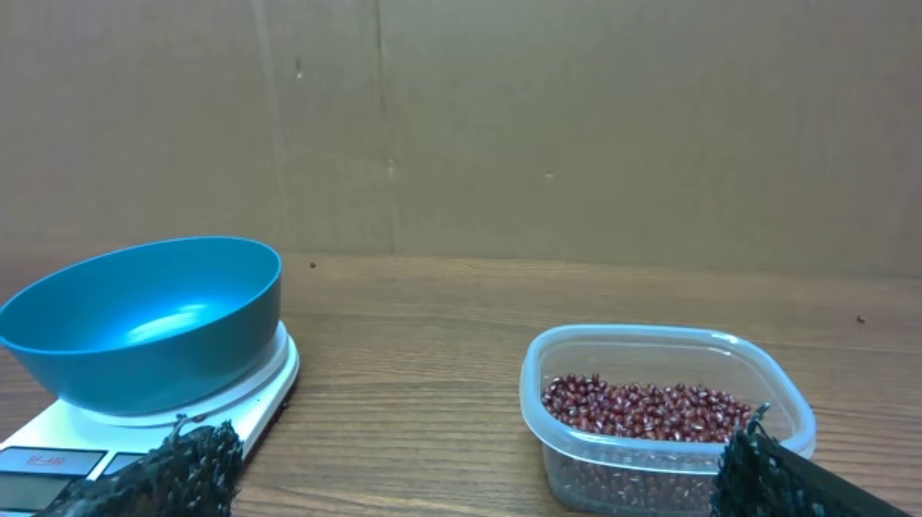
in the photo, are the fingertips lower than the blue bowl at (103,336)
yes
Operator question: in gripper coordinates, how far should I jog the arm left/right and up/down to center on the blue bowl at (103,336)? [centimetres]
left: 29.1 and down: 12.8
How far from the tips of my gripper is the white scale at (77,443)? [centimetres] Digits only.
34.7
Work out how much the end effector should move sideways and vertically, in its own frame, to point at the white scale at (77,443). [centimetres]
left: 26.1 and down: 15.8
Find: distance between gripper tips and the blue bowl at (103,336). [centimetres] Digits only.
40.1
